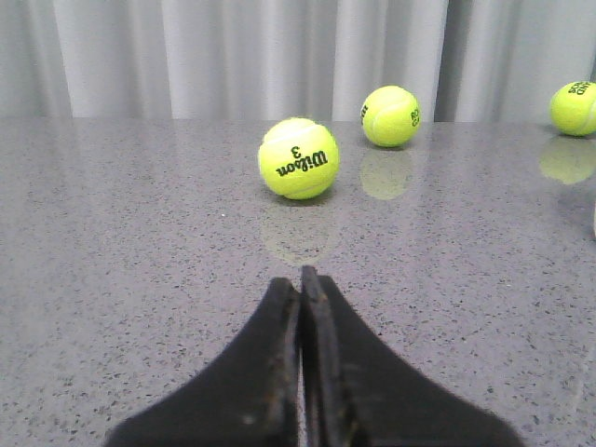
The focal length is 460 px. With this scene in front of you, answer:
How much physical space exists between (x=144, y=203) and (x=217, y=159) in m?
0.125

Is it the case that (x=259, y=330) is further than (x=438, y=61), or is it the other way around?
(x=438, y=61)

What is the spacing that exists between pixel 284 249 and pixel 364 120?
0.821ft

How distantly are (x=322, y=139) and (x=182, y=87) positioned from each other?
0.348 meters

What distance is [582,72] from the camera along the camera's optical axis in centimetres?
62.4

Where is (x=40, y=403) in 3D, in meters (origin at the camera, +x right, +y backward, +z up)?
(-0.110, -0.196, -0.086)

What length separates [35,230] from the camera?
0.345m

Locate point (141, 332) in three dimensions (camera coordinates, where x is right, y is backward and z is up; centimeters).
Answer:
(-8.1, -23.7, -6.7)

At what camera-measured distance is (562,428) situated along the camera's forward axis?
183 mm

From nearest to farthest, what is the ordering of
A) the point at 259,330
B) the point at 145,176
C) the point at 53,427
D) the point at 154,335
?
1. the point at 259,330
2. the point at 53,427
3. the point at 154,335
4. the point at 145,176

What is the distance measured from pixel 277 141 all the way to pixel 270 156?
0.045ft

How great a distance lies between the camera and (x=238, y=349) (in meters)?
0.080

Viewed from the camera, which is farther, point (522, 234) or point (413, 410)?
point (522, 234)

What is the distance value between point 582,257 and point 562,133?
337 mm

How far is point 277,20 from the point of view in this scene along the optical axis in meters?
0.599

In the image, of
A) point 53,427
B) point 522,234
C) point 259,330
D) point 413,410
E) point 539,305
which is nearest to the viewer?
point 413,410

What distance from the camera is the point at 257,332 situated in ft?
0.286

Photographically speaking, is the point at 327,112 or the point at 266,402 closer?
the point at 266,402

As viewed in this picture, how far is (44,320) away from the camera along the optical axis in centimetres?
24.7

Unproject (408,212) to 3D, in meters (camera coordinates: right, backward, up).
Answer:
(0.088, -0.369, -0.008)

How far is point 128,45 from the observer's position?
64.7cm

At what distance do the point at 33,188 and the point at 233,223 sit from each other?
0.205m

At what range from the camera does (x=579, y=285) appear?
0.901ft
